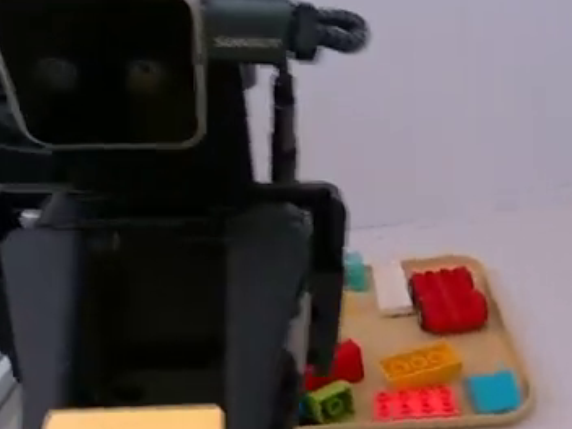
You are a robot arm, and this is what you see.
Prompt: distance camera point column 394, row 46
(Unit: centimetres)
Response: approximately 74.7cm

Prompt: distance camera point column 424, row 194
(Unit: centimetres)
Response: approximately 81.7cm

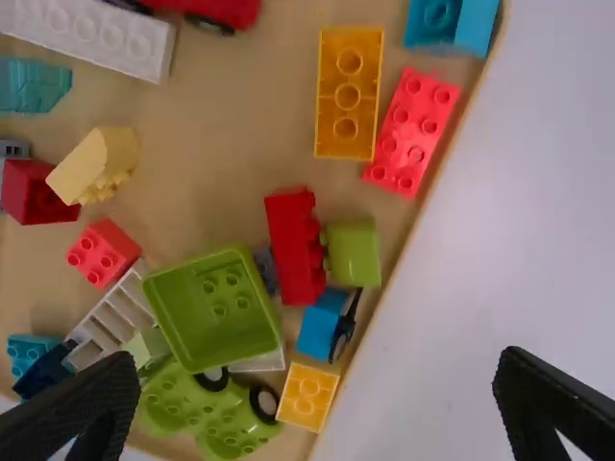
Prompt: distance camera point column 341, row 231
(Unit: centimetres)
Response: approximately 20.8cm

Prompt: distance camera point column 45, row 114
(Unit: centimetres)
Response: approximately 23.9cm

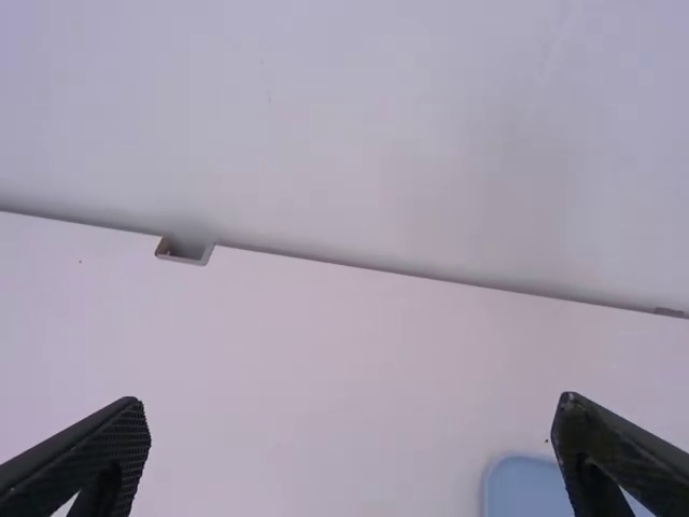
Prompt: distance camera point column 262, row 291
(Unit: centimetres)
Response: approximately 47.6cm

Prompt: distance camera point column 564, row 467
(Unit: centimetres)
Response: approximately 9.0cm

